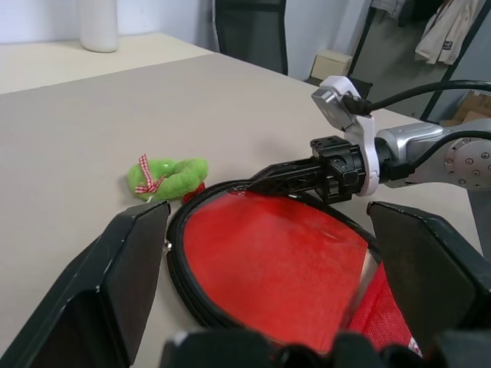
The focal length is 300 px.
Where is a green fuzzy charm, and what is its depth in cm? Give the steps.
Location: (174, 179)
Edge pixels: (127, 176), (202, 181)
Span in pixels = √((202 - 127)² + (181 - 176)²) = 75 px
Physical span ≈ 7.1 cm
Depth = focal length × physical span / span in pixels = 300 × 7.1 / 75 = 28.4 cm
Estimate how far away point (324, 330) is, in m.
0.203
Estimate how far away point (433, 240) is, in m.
0.070
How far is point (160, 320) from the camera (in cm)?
19.2
